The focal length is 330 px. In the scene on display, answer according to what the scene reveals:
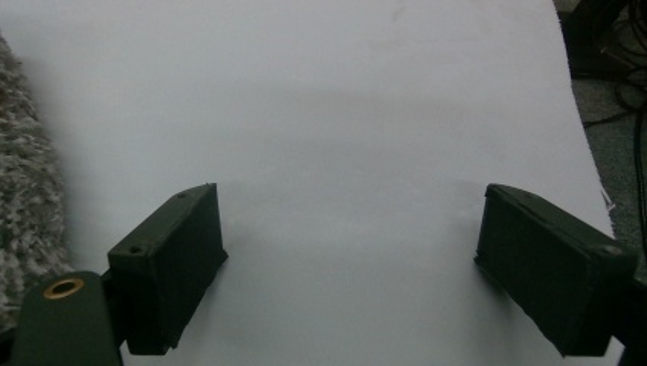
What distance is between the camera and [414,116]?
131mm

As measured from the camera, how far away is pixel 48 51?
151mm

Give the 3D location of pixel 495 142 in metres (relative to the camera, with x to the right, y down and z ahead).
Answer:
(0.065, -0.015, 0.125)

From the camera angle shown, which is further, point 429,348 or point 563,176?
point 563,176

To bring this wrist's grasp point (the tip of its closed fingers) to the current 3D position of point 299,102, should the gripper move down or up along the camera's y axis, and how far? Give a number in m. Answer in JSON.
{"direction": "up", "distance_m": 0.039}

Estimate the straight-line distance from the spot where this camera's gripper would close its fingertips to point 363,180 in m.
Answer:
0.011

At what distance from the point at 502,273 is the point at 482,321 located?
0.085 feet

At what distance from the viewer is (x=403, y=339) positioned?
9.6cm

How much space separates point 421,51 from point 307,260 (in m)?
0.105

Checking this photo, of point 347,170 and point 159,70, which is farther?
point 159,70

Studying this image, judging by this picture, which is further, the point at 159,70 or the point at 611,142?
the point at 611,142

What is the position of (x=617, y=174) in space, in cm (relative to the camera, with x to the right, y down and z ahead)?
(72.7, -2.0, 81.3)

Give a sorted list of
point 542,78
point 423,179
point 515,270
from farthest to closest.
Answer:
1. point 542,78
2. point 423,179
3. point 515,270

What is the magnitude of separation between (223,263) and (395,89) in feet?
0.311

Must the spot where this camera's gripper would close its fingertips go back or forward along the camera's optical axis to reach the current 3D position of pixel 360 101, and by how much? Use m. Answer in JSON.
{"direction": "forward", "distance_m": 0.022}

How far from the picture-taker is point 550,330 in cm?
6.7

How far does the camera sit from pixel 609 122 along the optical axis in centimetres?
88.4

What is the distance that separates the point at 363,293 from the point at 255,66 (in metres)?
0.105

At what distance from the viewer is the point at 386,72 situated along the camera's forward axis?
14.1 centimetres

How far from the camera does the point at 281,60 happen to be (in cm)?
14.6

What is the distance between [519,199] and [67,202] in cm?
14.4

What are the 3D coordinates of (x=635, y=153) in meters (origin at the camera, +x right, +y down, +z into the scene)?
(0.796, -0.075, 0.839)

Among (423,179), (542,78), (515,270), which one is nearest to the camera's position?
(515,270)

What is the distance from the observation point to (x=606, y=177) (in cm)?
81.1

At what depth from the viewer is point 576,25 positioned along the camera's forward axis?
922 mm

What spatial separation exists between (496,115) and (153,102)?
0.140 metres

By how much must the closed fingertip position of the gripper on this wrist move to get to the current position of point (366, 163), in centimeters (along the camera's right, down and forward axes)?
(0.7, -1.3, 0.9)
